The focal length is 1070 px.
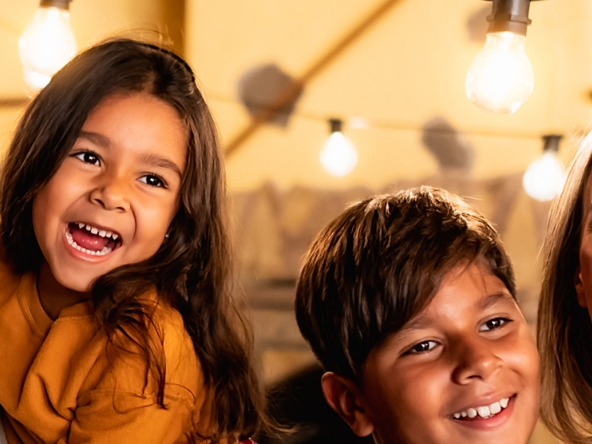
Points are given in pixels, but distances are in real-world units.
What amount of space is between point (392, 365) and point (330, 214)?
8.94 feet

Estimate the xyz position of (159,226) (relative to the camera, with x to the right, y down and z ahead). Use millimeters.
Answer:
(-202, 7, 1571)

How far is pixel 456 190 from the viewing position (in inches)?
153

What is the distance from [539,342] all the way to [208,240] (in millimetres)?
528

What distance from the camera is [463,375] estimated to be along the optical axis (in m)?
1.33

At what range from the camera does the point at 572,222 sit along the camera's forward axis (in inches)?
58.5

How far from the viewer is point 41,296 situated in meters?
1.56

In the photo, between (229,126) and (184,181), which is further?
(229,126)

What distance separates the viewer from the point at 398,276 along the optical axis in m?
1.39

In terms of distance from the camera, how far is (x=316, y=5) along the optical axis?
4080mm

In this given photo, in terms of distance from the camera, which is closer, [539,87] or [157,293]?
[157,293]

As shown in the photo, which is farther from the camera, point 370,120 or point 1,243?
point 370,120

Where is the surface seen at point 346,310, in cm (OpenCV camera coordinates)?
(7, 12, 143)

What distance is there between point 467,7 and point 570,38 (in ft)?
1.30

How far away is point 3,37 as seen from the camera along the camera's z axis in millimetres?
4529

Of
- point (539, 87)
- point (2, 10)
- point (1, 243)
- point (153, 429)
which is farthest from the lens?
point (2, 10)

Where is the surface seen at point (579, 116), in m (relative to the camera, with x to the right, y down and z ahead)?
(0.96, -0.35, 3.66)

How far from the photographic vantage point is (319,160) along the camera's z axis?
13.6 feet

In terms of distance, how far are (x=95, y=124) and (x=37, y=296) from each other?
10.5 inches

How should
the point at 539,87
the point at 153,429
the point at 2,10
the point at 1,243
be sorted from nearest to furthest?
the point at 153,429, the point at 1,243, the point at 539,87, the point at 2,10

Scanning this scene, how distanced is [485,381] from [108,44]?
0.76 m

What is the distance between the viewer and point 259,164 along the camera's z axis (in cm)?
420

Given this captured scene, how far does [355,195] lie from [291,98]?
444 millimetres
